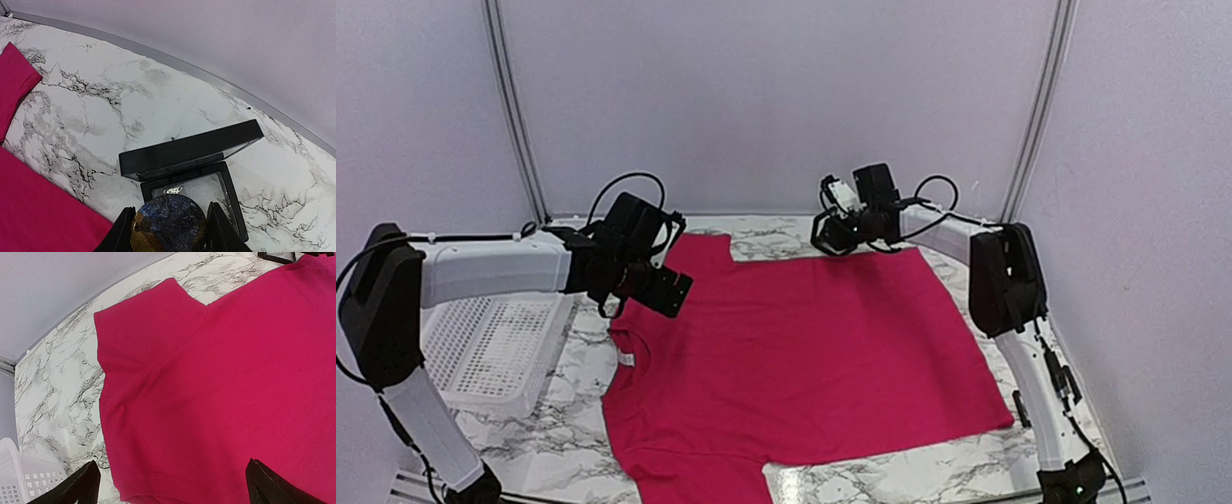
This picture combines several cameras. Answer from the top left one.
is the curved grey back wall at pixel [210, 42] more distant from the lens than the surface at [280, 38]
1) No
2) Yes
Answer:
2)
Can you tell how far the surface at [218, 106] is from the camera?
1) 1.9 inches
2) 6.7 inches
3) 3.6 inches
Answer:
2)
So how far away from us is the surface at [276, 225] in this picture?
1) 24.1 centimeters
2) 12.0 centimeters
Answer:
2)
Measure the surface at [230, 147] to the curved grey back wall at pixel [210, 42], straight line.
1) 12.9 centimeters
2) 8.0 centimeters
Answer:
1)
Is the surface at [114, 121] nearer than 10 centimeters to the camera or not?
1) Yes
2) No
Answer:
2)
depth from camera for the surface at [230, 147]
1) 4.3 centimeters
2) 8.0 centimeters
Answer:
2)
